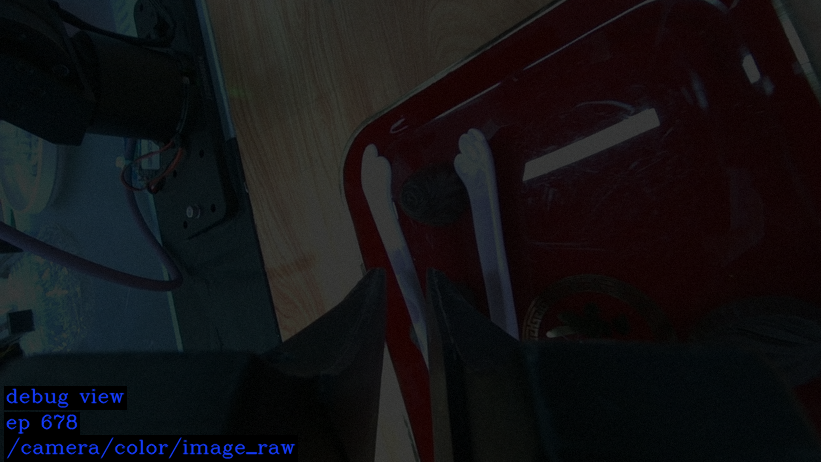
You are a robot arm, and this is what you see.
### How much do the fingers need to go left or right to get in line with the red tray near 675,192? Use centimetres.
right: 9.2

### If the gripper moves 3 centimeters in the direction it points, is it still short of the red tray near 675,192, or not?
no

